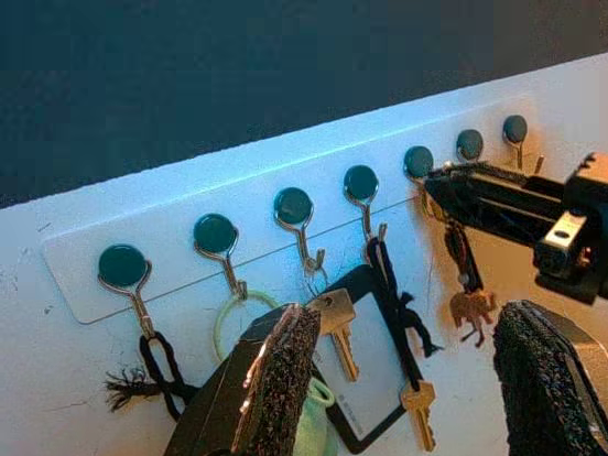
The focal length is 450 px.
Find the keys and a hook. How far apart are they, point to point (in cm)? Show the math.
Keys: at (419, 400), depth ≈ 28.3 cm
Hook: at (419, 165), depth ≈ 27.0 cm
Offset across the image ≈ 14.6 cm
Depth offset = 28.3 − 27.0 = 1.3 cm
Straight-line distance = √(offset across the image² + depth offset²) = √(14.6² + 1.3²) = 14.7 cm
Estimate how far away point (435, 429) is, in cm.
30.5
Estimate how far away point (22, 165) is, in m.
0.184
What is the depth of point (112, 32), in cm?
19.5
